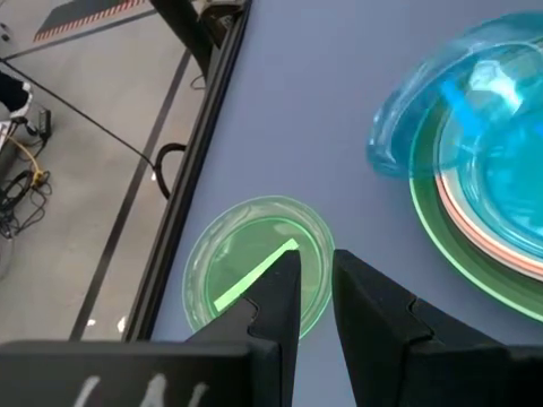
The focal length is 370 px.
Input: For the log: distance between the surface at (255, 148) and the surface at (470, 27)? I need it in mm. Roughly is fine. Number only.
Output: 278
Input: what is the distance from camera to the surface at (207, 184) minus the distance to the surface at (384, 176)
I need it in mm. Roughly is fine. Number only.
Output: 98
Input: Using depth, how far is the surface at (224, 173) from the surface at (427, 193)? I need it in mm. Roughly is fine. Number only.
Output: 244
Input: Depth ordering question: the surface at (427, 193) in front of the surface at (141, 59) relative to the camera?
Output: yes
Input: how far away is the surface at (470, 27) from the camera in this shot
I need it in mm. Roughly is fine. Number only.
Output: 399
Input: What depth would a depth sensor at the camera report for the surface at (224, 173)? I need it in mm. Roughly is fine. Number only.
Output: 447
Input: Can you estimate how far the surface at (141, 59) is from the surface at (207, 184)? I need it in mm. Roughly is fine. Number only.
Output: 2479
